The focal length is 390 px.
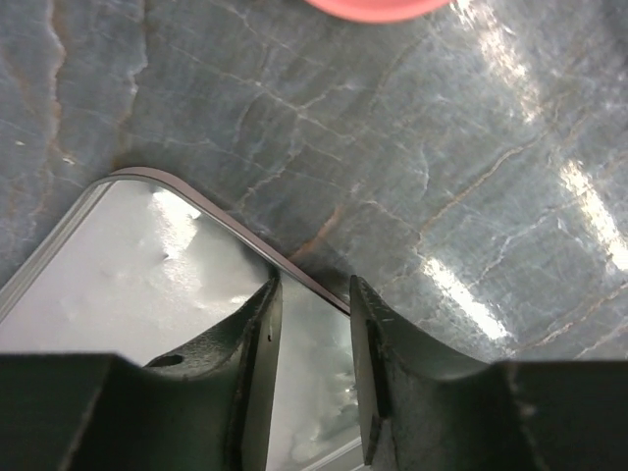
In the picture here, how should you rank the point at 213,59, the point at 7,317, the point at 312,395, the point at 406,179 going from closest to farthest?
the point at 213,59 → the point at 406,179 → the point at 7,317 → the point at 312,395

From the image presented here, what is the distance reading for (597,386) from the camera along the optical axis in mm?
32

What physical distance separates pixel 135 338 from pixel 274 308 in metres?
0.08

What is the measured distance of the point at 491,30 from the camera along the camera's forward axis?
109 millimetres

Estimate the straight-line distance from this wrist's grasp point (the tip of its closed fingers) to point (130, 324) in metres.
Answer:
0.08

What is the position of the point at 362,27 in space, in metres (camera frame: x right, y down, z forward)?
(0.012, -0.059, 0.107)

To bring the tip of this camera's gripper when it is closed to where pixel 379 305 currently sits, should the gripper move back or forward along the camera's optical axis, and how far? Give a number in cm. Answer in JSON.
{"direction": "back", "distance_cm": 4.0}

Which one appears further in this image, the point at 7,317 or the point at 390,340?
the point at 7,317

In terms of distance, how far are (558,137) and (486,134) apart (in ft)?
0.08

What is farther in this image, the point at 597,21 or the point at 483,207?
the point at 483,207

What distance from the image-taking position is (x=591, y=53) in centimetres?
11.4

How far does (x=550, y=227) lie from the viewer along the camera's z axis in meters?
0.15

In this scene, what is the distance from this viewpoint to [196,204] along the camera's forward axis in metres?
0.13

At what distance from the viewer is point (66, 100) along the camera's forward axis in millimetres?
113

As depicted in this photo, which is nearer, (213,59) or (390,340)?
(390,340)

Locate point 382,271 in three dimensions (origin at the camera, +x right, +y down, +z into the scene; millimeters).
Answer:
(25, 14, 153)

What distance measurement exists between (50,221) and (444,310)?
0.16m

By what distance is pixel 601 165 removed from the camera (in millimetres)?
134

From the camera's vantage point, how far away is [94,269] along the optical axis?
14.4 cm

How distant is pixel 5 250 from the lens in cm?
13.8

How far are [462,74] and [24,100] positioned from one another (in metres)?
0.13

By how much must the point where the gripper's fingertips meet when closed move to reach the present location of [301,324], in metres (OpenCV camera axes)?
(-0.006, 0.019, 0.015)

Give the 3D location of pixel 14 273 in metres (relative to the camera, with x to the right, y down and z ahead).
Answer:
(-0.115, 0.014, 0.143)

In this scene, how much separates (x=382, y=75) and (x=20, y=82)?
4.13 inches

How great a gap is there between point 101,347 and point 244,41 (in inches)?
5.45

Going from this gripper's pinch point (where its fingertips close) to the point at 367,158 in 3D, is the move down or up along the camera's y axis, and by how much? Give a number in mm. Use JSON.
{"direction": "up", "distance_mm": 45}

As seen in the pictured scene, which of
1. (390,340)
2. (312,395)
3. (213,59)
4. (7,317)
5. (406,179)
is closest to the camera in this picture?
(390,340)
